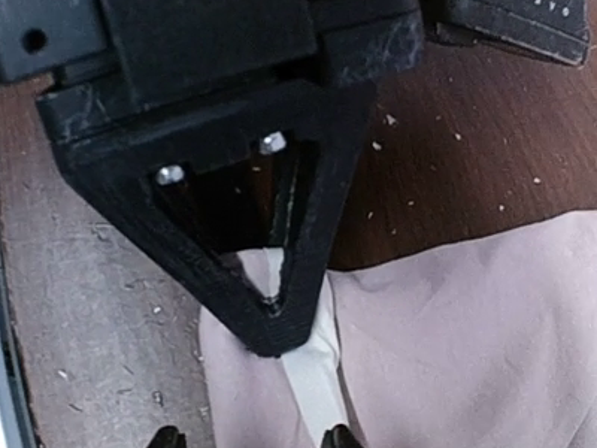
Q1. How far from the camera would you say point column 478, row 70 is? Answer in centimetres.
A1. 18.8 centimetres

Q2. which one closer to camera, point column 121, row 54 or point column 481, row 439?
A2. point column 121, row 54

Q3. Does point column 308, row 277 fall at a range of less than 19 centimetres from the camera? Yes or no?
A3. yes

Q4. Which object lies further away from the lens, point column 205, row 144 or point column 184, row 0?
A4. point column 205, row 144

